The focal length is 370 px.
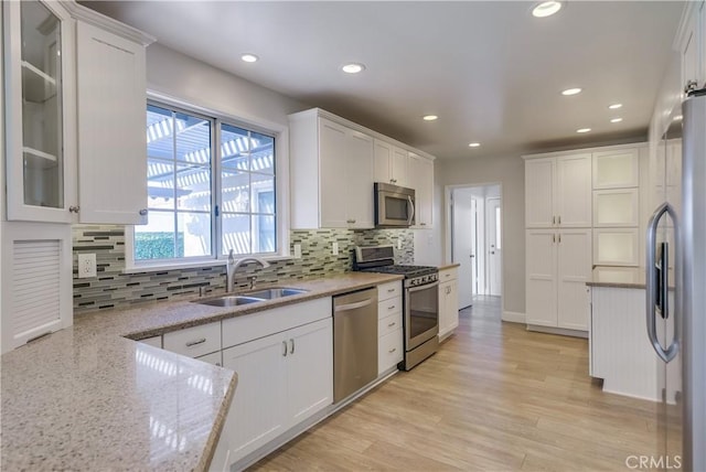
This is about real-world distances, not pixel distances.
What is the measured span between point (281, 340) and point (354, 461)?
0.80 metres

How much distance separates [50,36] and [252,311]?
1.46m

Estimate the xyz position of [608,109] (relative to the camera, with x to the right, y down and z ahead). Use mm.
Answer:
(2469, -1221, 3592)

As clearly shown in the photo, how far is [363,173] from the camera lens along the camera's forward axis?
140 inches

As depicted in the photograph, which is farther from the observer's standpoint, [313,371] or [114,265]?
[313,371]

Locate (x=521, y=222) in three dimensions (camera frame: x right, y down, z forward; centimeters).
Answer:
(242, -20, 535)

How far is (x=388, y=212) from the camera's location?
12.6ft

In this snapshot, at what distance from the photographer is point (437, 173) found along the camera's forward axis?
5.94 metres

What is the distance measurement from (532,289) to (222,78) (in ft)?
14.5

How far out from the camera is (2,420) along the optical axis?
0.80 metres

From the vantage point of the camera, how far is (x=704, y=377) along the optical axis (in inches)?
48.1

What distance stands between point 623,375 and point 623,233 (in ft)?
6.97

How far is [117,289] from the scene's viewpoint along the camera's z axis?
2.04m

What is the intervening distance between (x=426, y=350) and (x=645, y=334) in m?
1.81

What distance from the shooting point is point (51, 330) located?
1.49 m

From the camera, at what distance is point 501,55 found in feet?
8.00

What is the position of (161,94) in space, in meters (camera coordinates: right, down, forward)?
(-1.17, -0.87, 2.28)

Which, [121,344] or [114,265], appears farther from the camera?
[114,265]

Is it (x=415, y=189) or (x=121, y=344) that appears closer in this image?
(x=121, y=344)

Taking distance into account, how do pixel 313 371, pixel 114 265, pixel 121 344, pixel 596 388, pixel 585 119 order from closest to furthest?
1. pixel 121 344
2. pixel 114 265
3. pixel 313 371
4. pixel 596 388
5. pixel 585 119

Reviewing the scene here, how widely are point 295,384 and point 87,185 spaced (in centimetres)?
155

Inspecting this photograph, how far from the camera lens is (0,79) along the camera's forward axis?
1.20 m

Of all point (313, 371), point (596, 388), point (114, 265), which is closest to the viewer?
point (114, 265)
